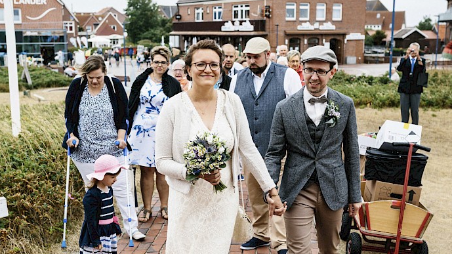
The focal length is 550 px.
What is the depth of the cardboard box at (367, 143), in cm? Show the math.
Edges: (365, 133), (365, 155)
True size: about 27.6 cm
Apparent size = 155 - 133 = 22 px
Distance from the camera = focal length * true size / apparent size = 550 * 27.6 / 22 = 690.0 cm
